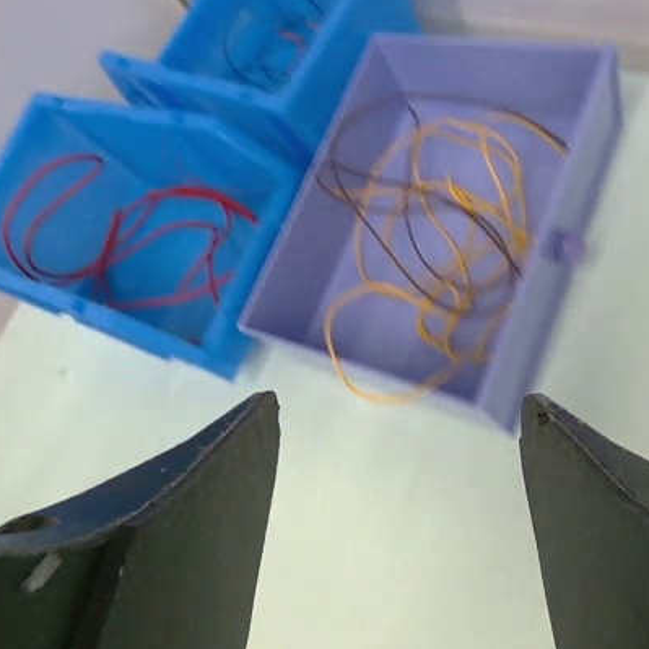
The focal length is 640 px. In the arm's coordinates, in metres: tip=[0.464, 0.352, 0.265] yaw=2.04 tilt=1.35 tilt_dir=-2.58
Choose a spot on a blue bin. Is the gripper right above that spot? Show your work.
Blue bin: at (143, 148)
Where the gripper would land: (566, 540)
Gap right in the image ≈ -0.278 m
Gap up in the image ≈ 0.296 m
Image right, in the arm's axes = (cos(yaw), sin(yaw)) = (cos(2.04), sin(2.04)) = (-0.452, 0.892)
Image up, in the arm's axes = (-sin(yaw), cos(yaw)) = (-0.892, -0.452)
Move = gap right × image right + gap up × image up = -0.278 × (-0.452, 0.892) + 0.296 × (-0.892, -0.452) = (-0.138, -0.382) m
Goal = tip + move = (0.464, 0.352) + (-0.138, -0.382) = (0.326, -0.030) m
Length of the move = √((-0.138)² + (-0.382)²) = 0.406 m
Lined up (within 0.02 m)? 0.406 ≥ 0.02, so no
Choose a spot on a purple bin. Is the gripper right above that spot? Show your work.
Purple bin: at (563, 87)
Where the gripper would land: (566, 540)
Gap right in the image ≈ 0.037 m
Gap up in the image ≈ 0.270 m
Image right, in the arm's axes = (cos(yaw), sin(yaw)) = (cos(2.04), sin(2.04)) = (-0.452, 0.892)
Image up, in the arm's axes = (-sin(yaw), cos(yaw)) = (-0.892, -0.452)
Move = gap right × image right + gap up × image up = 0.037 × (-0.452, 0.892) + 0.270 × (-0.892, -0.452) = (-0.258, -0.089) m
Goal = tip + move = (0.464, 0.352) + (-0.258, -0.089) = (0.206, 0.263) m
Length of the move = √((-0.258)² + (-0.089)²) = 0.273 m
Lined up (within 0.02 m)? 0.273 ≥ 0.02, so no
